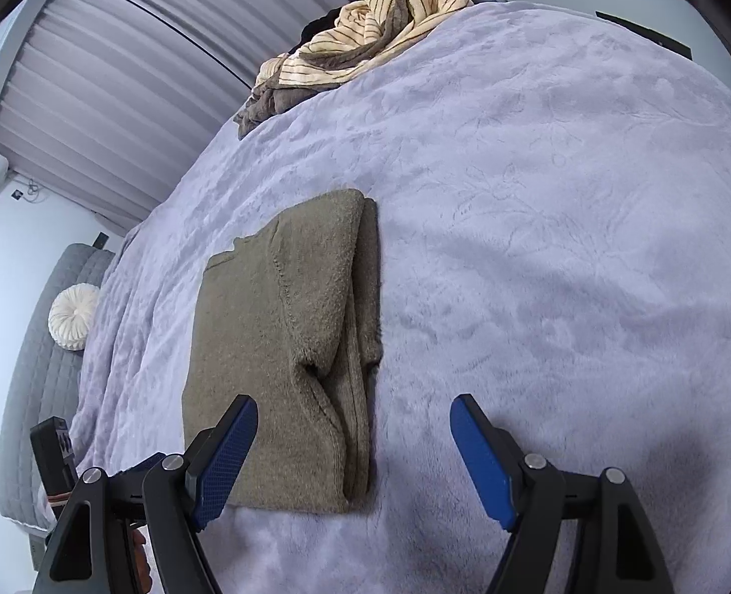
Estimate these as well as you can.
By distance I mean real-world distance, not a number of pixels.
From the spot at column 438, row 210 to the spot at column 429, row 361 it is 11 cm.
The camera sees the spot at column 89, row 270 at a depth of 126 cm.
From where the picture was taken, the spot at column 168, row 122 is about 135 cm away.
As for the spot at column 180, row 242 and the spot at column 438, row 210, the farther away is the spot at column 180, row 242.
